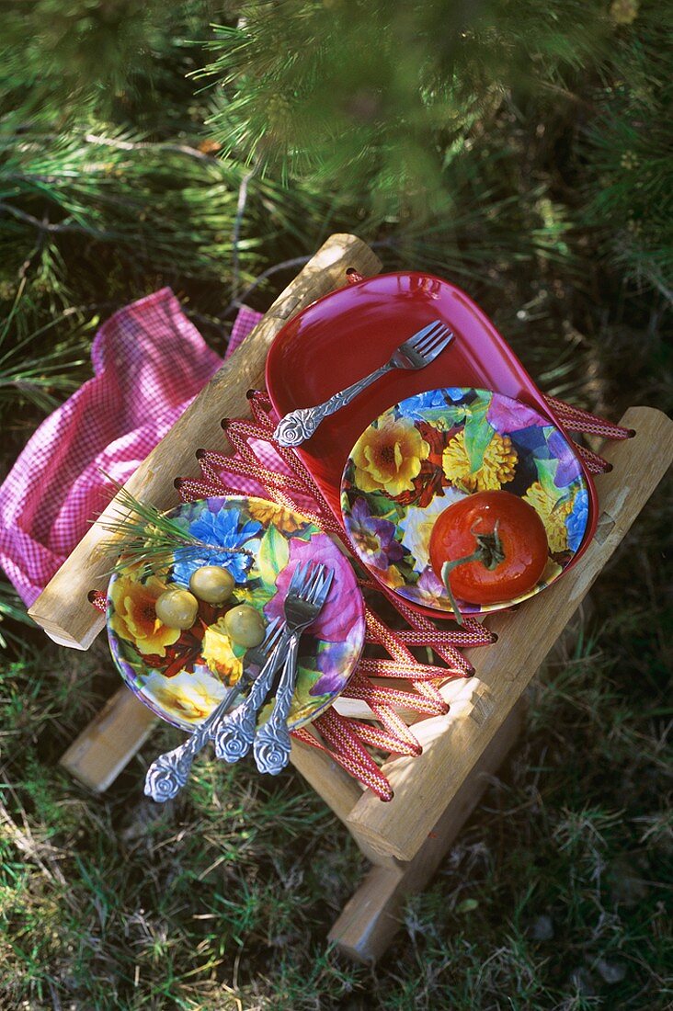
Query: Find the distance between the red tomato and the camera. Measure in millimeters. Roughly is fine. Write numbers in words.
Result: nine hundred eighty-two millimetres
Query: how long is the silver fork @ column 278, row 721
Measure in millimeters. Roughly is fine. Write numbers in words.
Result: one hundred fifty millimetres
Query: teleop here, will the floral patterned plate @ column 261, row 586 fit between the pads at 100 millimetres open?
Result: no
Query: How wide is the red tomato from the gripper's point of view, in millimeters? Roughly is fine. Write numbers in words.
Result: eighty-four millimetres
